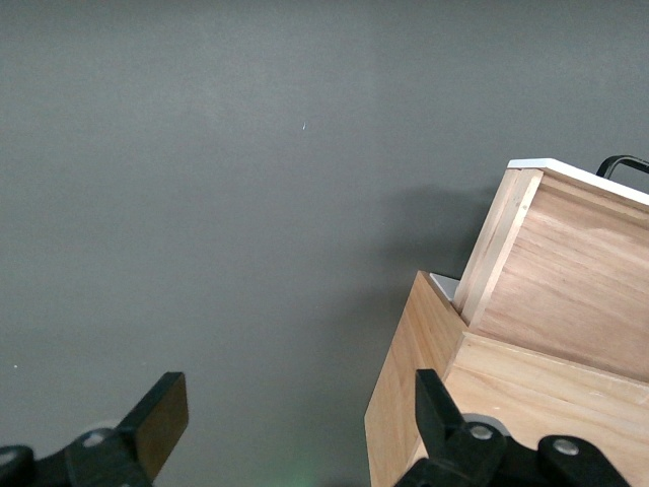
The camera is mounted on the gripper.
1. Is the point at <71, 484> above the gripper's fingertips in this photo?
No
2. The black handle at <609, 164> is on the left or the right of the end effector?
Right
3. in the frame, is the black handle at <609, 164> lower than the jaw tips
No
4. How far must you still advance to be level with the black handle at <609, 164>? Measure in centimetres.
Around 23.3 cm
